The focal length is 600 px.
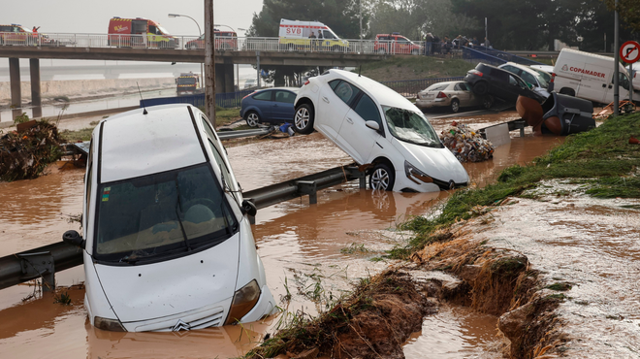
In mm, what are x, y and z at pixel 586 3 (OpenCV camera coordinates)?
(24989, -16523, 56125)

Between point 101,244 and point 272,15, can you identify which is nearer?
point 101,244

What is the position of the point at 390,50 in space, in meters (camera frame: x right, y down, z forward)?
(5.93, -10.85, 50.47)

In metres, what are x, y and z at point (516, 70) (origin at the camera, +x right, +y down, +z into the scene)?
(9.28, -5.16, 28.27)

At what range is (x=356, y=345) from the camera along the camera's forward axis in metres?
4.24

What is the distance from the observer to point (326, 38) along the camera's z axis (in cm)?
5153

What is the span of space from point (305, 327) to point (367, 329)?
45cm

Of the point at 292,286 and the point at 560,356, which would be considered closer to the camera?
the point at 560,356

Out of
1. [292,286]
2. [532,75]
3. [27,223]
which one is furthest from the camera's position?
[532,75]

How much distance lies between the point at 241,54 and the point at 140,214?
161ft

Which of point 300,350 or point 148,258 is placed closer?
point 300,350

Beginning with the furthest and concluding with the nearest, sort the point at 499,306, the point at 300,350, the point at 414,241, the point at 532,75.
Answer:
the point at 532,75
the point at 414,241
the point at 499,306
the point at 300,350

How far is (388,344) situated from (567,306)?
1.31 meters

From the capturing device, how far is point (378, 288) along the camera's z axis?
17.6 ft

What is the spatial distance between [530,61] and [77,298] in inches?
1601

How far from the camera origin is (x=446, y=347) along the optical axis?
14.9 feet

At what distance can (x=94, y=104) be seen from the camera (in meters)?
71.1

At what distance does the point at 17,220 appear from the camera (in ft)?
34.6

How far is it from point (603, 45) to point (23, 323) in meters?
58.1

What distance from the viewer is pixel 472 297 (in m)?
5.43

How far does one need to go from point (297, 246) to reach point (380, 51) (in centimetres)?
4441

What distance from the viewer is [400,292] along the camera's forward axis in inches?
207

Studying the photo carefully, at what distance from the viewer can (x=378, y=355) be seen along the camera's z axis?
4152 millimetres
